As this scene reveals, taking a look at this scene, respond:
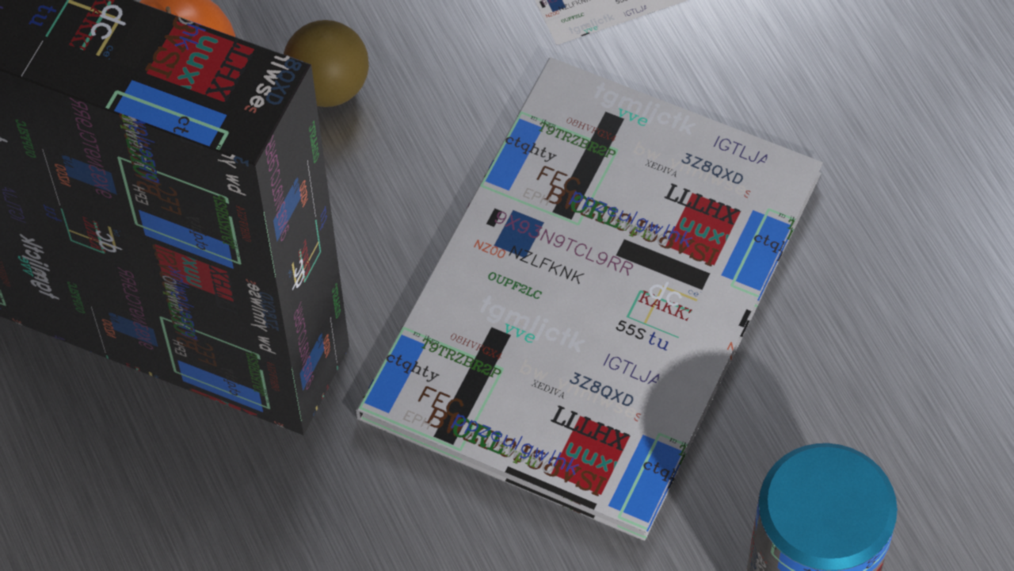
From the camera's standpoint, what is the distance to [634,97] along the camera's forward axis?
5.053 ft

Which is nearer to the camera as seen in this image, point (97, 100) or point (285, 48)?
point (97, 100)

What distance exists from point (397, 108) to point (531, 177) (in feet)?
0.307

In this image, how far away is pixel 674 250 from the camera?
149.3cm

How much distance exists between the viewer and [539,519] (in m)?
1.432

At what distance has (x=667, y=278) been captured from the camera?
58.45 inches

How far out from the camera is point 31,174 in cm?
131.6

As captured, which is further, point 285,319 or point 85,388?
point 85,388

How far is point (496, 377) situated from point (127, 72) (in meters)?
0.314

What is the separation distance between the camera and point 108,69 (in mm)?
1234

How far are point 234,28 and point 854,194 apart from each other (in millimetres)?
368

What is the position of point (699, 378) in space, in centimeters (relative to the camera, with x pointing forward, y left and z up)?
(145.6, -10.2, -5.0)

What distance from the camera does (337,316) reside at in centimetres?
143.4

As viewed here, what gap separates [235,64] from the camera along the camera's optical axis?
1235 millimetres

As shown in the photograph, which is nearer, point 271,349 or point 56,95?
point 56,95

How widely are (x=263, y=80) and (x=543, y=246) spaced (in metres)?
0.303

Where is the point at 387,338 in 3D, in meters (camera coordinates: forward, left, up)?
(1.483, 0.065, -0.029)

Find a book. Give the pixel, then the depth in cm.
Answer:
(592, 296), 148.0 cm
